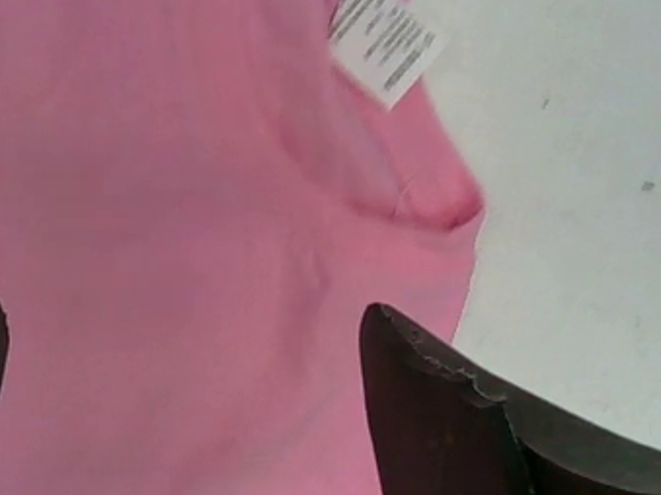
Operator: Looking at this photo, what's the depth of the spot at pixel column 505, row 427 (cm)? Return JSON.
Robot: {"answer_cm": 9.0}
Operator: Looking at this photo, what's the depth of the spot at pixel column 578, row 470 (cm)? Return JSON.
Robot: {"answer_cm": 7.4}
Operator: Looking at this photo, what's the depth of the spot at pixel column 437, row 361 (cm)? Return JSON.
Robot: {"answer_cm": 11.4}
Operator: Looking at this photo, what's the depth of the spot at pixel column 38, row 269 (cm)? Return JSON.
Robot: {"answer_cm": 25.3}
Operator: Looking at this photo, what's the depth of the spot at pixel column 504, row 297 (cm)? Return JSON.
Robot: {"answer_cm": 29.6}
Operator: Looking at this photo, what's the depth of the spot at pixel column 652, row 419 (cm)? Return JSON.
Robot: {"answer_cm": 31.6}
